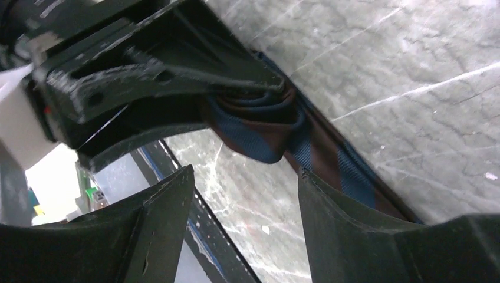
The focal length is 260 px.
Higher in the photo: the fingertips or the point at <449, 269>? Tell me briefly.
The fingertips are higher in the photo.
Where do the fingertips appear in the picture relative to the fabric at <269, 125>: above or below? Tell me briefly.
In the picture, the fingertips are below the fabric at <269, 125>.
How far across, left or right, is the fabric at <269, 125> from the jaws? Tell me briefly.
Approximately 15 mm right.
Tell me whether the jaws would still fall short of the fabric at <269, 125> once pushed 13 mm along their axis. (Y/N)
Y.
